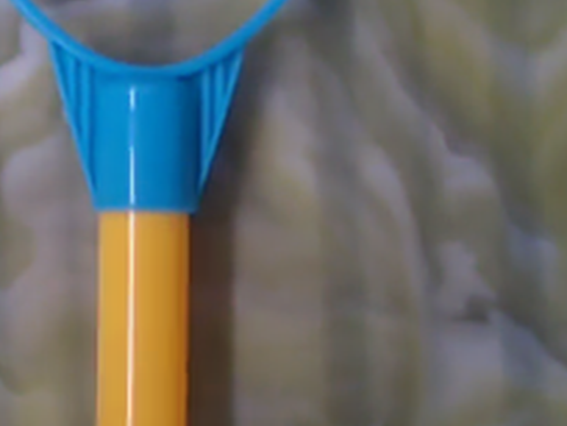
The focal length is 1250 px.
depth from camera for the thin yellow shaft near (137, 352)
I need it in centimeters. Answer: It's 25.8 cm away.
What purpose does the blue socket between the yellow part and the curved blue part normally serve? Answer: Joining the two parts together
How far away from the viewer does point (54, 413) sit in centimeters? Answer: Estimated at 27.5 cm.
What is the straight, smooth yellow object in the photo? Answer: It appears to be a shaft or handle.
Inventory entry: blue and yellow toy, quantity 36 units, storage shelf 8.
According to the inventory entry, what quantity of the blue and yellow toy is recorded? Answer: 36 units
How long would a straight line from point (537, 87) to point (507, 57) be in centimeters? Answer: Close to 1.0 cm.
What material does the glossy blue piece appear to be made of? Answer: It appears to be made of plastic.
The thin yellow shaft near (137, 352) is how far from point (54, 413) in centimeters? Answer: I get 3.1 cm.
